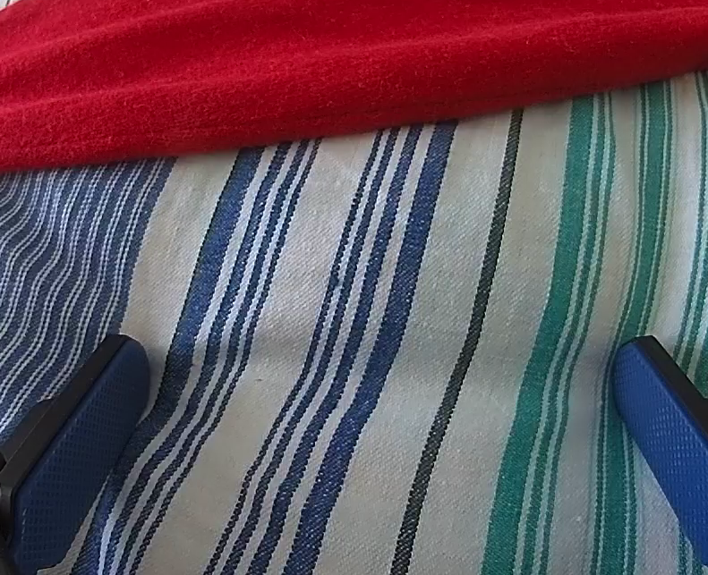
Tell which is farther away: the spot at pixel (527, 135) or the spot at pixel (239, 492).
the spot at pixel (527, 135)

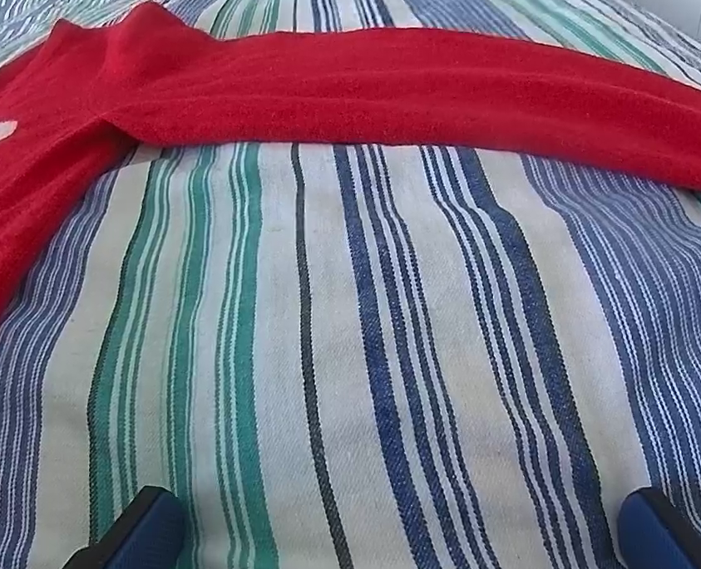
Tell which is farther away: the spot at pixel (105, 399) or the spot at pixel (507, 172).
the spot at pixel (507, 172)

